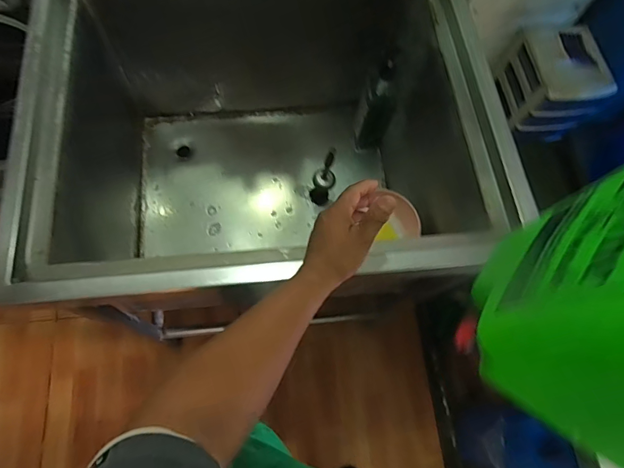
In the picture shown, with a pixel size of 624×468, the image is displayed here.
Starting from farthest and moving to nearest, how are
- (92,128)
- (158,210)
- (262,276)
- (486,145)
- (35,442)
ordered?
(35,442) → (158,210) → (92,128) → (486,145) → (262,276)

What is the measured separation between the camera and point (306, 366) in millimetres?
1311

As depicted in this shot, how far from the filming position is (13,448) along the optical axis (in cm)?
117.0

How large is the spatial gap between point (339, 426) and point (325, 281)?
1.036m

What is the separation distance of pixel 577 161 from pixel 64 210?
40.83 inches

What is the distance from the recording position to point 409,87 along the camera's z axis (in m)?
0.889

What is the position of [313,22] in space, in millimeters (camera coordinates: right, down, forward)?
(1, -499, 946)

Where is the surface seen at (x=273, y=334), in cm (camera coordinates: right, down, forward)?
(-3.8, 9.6, 37.4)

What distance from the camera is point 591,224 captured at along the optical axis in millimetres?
271

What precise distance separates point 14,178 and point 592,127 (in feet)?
3.590

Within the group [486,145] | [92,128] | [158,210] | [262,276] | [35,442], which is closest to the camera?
[262,276]

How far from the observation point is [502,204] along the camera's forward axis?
0.600 meters

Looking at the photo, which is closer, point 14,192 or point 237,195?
point 14,192

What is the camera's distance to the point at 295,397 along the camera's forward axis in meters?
1.275

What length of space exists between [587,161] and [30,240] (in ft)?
3.569

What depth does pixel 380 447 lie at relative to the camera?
1.290 m

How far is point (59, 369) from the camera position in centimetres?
127.3

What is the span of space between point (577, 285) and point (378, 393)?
3.975 feet

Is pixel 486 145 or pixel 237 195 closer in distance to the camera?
pixel 486 145

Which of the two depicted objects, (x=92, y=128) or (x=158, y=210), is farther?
(x=158, y=210)

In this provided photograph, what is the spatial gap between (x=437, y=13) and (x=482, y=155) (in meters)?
0.302

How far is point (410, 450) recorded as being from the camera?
1293 millimetres

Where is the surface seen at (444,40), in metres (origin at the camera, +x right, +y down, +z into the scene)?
(0.231, -0.342, 0.723)
